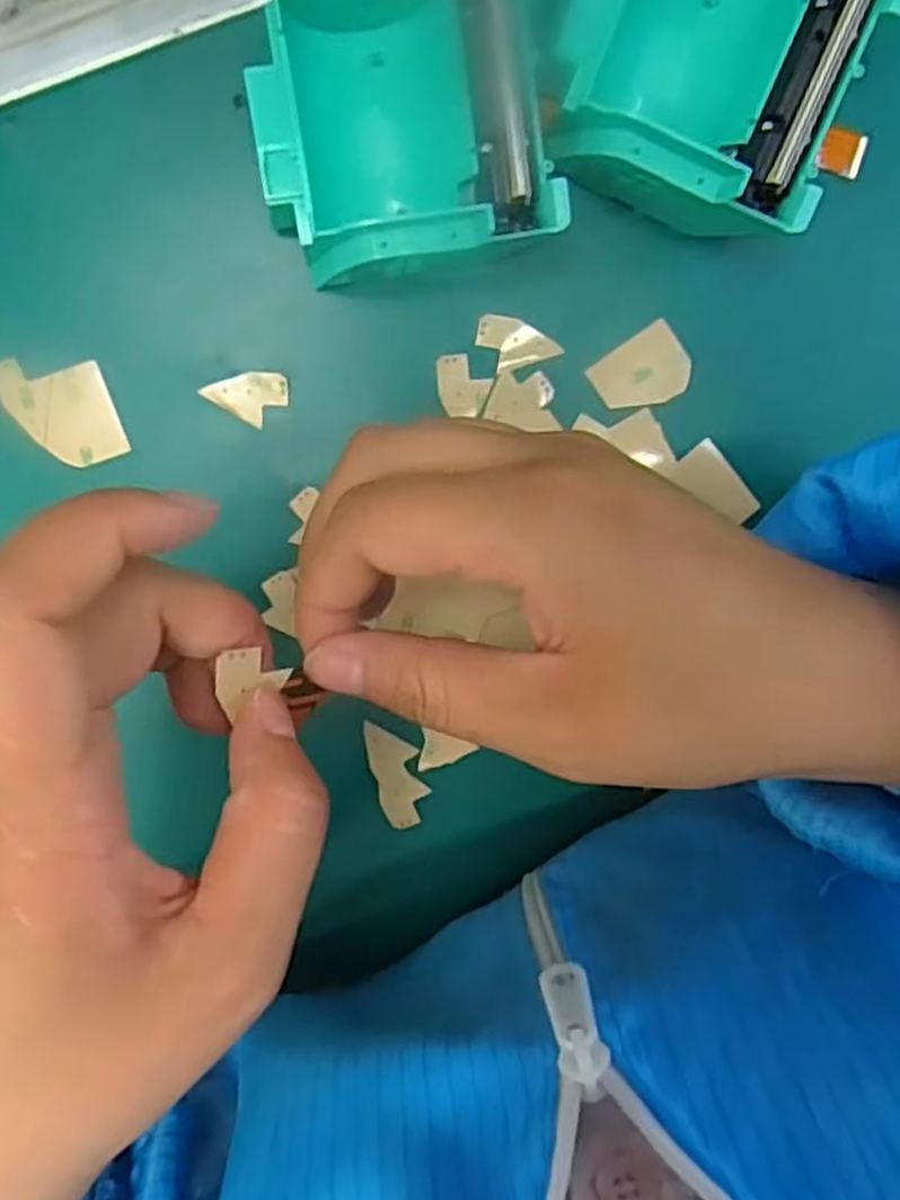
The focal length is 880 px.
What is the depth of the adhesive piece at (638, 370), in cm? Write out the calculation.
Edge pixels: (602, 402), (684, 347)
Physical span ≈ 3.1 cm
Span in pixels = √((684 − 602)² + (402 − 347)²) = 99 px
Depth = focal length × physical span ÷ span in pixels = 880 × 3.1 ÷ 99 = 27.6 cm
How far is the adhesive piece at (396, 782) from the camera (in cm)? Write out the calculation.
Edge pixels: (371, 723), (402, 830)
Physical span ≈ 3.8 cm
Span in pixels = √((402 − 371)² + (830 − 723)²) = 111 px
Depth = focal length × physical span ÷ span in pixels = 880 × 3.8 ÷ 111 = 30.1 cm
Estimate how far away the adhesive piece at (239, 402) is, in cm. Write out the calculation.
Edge pixels: (199, 395), (289, 395)
Physical span ≈ 2.8 cm
Span in pixels = 289 − 199 = 90 px
Depth = focal length × physical span ÷ span in pixels = 880 × 2.8 ÷ 90 = 27.4 cm
